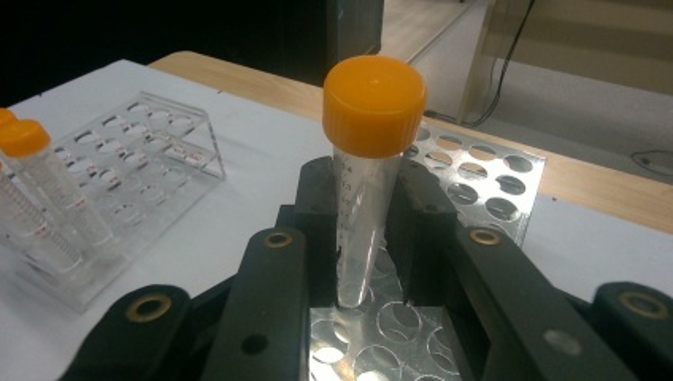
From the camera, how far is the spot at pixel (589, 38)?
114.9 centimeters
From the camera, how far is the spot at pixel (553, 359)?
4.5 centimeters
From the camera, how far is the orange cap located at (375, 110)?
5.7 centimeters
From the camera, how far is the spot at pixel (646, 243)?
27.7 centimeters
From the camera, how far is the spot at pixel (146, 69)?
50.1 centimeters
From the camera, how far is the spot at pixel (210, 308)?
6.7 centimeters
